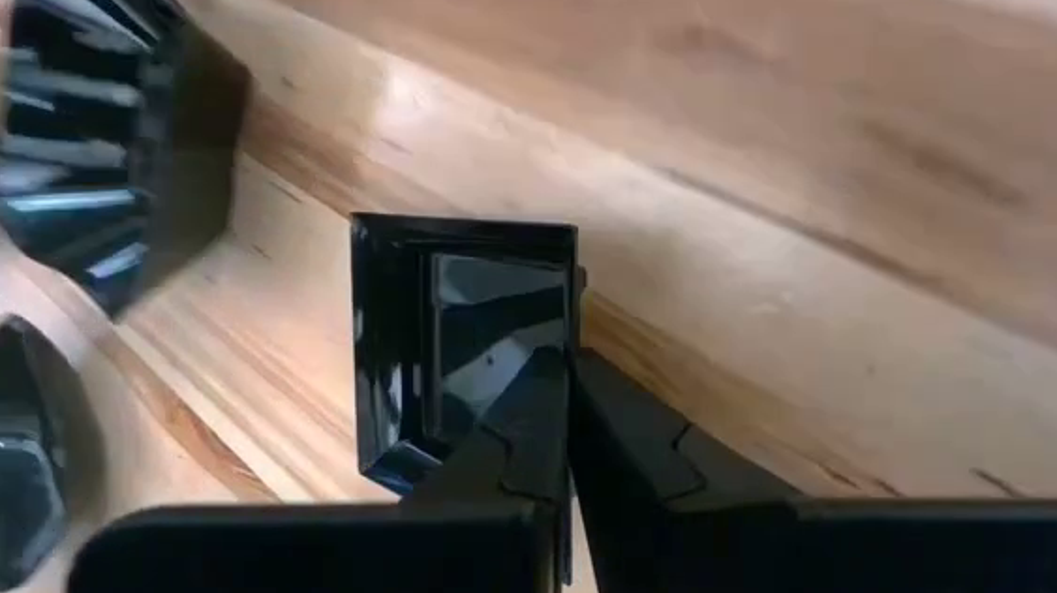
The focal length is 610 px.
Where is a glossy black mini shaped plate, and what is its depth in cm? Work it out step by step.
Location: (109, 190)
Opposite edges: (6, 120), (233, 154)
Span in the image = sqrt((233 - 6)^2 + (154 - 120)^2) = 230 px
True span ≈ 6.9 cm
Distance from the camera = focal length * true span / span in the image = 610 * 6.9 / 230 = 18.3 cm
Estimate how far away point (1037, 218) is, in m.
0.092
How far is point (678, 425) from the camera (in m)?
0.074
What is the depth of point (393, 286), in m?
0.130
